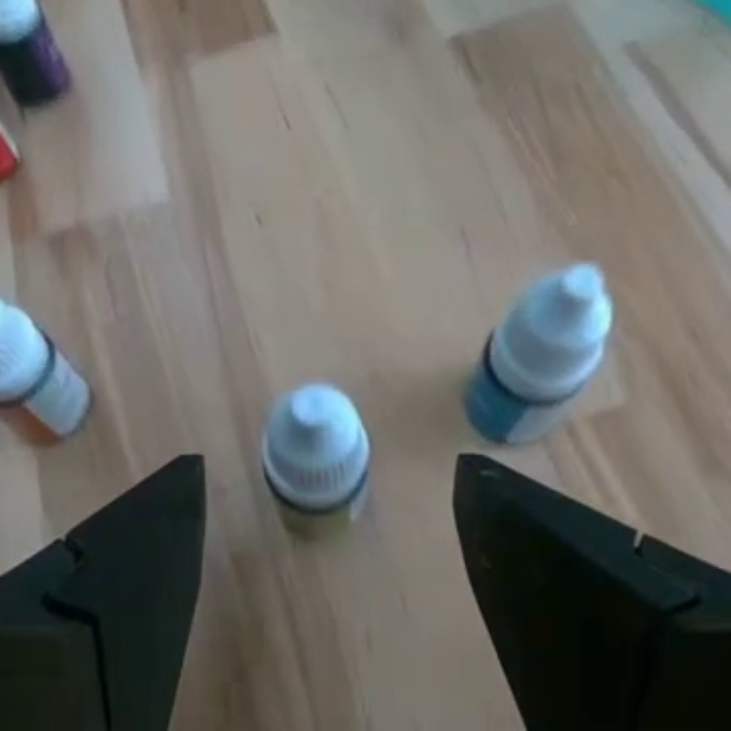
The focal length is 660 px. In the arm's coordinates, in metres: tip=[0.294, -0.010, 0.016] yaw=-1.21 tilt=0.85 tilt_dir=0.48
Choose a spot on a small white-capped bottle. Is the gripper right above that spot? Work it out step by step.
Small white-capped bottle: at (315, 437)
Where the gripper would land: (332, 479)
Error right in the image ≈ -0.002 m
Error up in the image ≈ 0.002 m
Image right, in the arm's axes = (cos(yaw), sin(yaw)) = (cos(-1.21), sin(-1.21)) = (0.353, -0.936)
Image up, in the arm's axes = (-sin(yaw), cos(yaw)) = (0.936, 0.353)
Move = error right · image right + error up · image up = -0.002 · (0.353, -0.936) + 0.002 · (0.936, 0.353) = (0.001, 0.003) m
Target = tip + move = (0.294, -0.010) + (0.001, 0.003) = (0.295, -0.007) m
Length of the move = √(0.001² + 0.003²) = 0.003 m
Lined up (within 0.02 m)? 0.003 < 0.02, so yes
